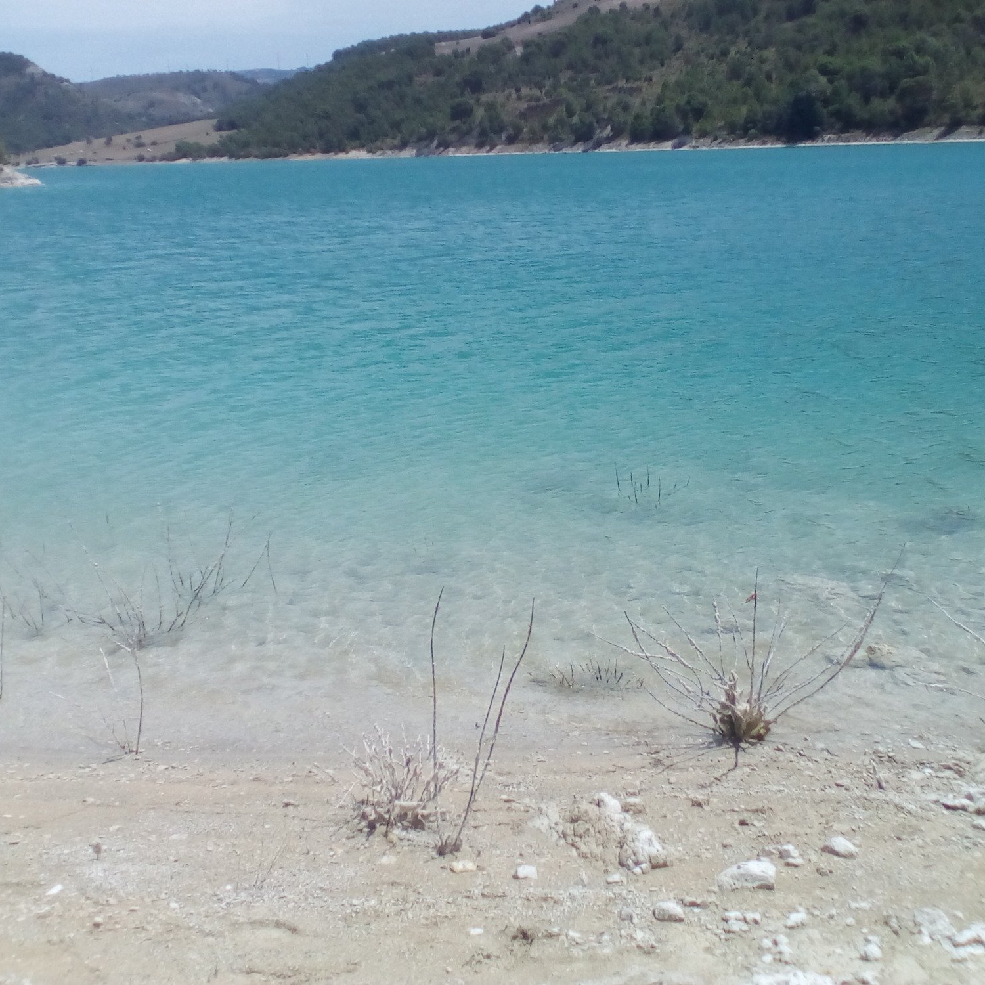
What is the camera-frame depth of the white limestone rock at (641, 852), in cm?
375.6
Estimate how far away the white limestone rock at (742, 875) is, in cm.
351.8
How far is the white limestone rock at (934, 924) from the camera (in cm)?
315.6
